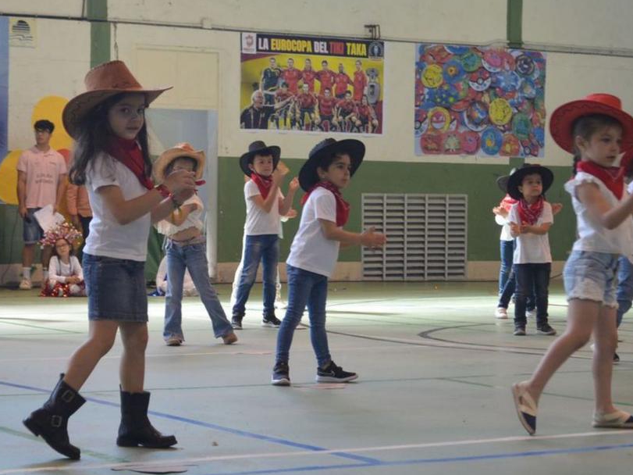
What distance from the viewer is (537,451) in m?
5.91

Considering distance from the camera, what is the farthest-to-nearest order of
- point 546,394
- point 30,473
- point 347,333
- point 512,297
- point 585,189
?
point 512,297
point 347,333
point 546,394
point 585,189
point 30,473

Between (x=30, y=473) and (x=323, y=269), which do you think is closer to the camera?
(x=30, y=473)

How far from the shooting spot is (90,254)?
597 cm

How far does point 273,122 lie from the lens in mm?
20626

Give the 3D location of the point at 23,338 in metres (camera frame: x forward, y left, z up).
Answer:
(11.35, 2.56, -0.88)

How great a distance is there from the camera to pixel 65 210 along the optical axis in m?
19.1

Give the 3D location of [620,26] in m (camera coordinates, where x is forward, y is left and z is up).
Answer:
(23.13, -5.42, 3.75)

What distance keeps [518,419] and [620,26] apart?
57.6 feet

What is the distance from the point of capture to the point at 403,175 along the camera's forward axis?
21645 mm

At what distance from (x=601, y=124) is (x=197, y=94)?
548 inches

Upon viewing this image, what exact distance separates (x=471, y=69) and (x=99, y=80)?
650 inches

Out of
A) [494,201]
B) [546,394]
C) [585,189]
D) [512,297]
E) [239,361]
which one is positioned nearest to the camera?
[585,189]

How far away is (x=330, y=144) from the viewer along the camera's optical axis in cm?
847

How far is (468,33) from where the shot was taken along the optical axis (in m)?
22.0

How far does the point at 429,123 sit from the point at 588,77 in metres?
3.25

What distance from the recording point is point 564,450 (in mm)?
5960

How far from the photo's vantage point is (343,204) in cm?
850

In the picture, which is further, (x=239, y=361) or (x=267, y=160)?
(x=267, y=160)

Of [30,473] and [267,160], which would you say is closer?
[30,473]

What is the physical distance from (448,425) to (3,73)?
13722 mm

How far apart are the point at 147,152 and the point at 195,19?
47.0 feet

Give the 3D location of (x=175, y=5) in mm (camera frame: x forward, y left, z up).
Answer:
(19960, 2166, 3548)
